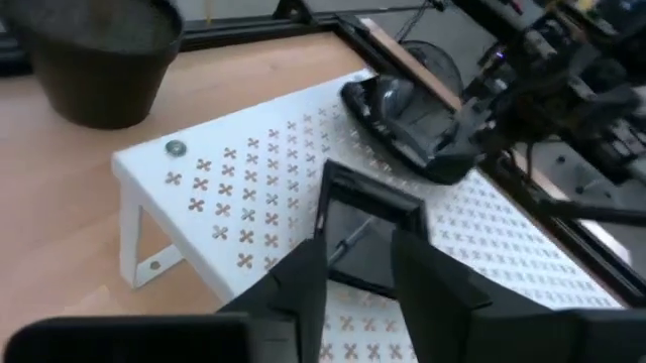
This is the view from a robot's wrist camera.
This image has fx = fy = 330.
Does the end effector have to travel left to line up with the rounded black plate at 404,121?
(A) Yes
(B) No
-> (B) No
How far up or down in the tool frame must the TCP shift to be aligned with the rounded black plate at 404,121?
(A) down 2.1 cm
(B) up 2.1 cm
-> (B) up 2.1 cm
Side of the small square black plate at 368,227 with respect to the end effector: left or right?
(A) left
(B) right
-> (B) right
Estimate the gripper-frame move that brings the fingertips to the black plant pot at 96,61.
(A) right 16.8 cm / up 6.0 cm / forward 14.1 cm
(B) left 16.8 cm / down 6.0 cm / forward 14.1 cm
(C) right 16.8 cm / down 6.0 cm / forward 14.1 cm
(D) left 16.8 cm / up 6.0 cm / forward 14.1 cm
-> (D) left 16.8 cm / up 6.0 cm / forward 14.1 cm
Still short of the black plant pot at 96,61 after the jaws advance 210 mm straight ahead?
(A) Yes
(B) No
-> (B) No
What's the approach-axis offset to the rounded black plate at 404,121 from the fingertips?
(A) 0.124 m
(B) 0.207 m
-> (A) 0.124 m
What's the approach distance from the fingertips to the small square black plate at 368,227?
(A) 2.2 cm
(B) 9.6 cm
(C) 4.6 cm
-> (C) 4.6 cm
